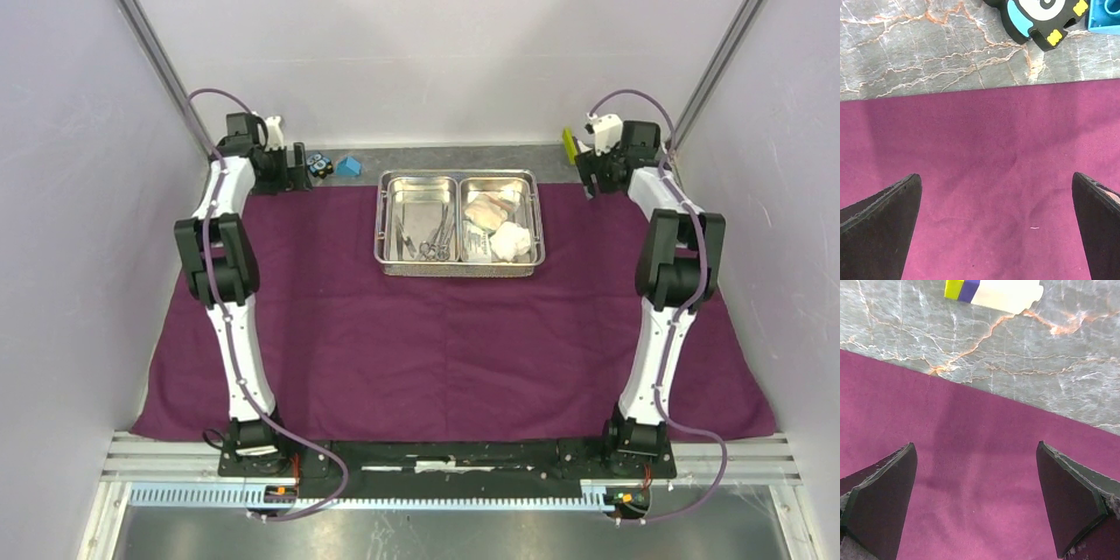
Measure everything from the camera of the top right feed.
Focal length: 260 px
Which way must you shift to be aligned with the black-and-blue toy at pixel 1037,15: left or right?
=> right
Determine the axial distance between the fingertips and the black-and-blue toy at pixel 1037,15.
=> 8.3 cm
